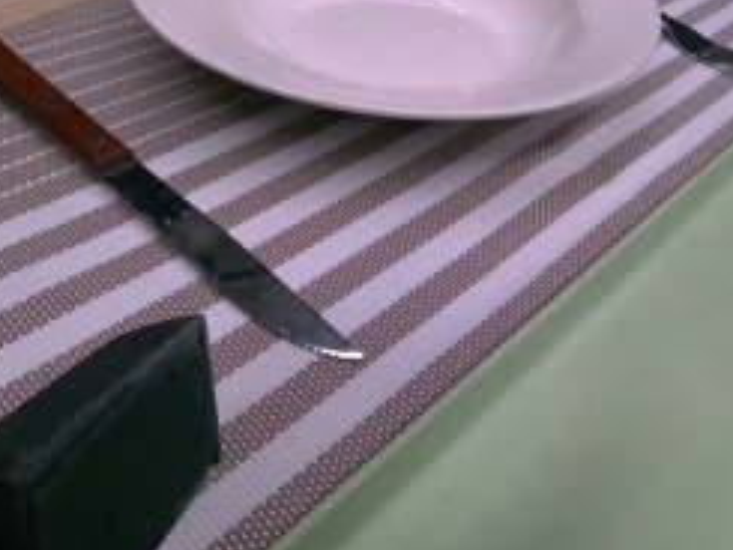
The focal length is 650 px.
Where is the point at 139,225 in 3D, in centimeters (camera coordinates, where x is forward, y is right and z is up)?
(21.5, -6.9, 1.5)

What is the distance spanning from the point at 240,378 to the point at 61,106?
0.412ft

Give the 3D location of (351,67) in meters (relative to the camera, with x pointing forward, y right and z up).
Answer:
(0.269, -0.005, 0.084)

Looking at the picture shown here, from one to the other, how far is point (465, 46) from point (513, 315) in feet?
0.479

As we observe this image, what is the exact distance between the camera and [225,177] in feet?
0.759

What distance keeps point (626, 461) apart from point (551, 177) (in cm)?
11.6

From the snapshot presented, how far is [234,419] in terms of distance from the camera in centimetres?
16.9

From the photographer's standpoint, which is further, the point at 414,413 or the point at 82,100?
the point at 82,100

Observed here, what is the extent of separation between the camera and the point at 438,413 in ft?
0.515

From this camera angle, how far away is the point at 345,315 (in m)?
0.191

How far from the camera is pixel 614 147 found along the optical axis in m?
0.250

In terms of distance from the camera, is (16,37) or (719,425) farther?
(16,37)

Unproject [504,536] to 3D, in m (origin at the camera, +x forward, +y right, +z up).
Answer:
(0.144, 0.032, -0.060)

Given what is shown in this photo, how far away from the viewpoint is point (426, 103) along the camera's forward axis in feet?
0.686

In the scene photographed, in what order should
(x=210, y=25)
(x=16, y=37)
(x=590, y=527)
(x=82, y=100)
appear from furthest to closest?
(x=16, y=37), (x=82, y=100), (x=210, y=25), (x=590, y=527)

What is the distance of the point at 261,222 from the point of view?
0.217 m

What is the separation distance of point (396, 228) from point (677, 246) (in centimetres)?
9.5

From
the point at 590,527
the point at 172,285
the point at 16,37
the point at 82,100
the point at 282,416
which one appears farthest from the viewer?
the point at 16,37

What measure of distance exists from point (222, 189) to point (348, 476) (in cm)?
11.2

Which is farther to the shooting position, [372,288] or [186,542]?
[372,288]

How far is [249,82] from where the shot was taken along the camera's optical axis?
0.207 m

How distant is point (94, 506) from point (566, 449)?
12.3cm

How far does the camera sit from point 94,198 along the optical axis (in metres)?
0.223
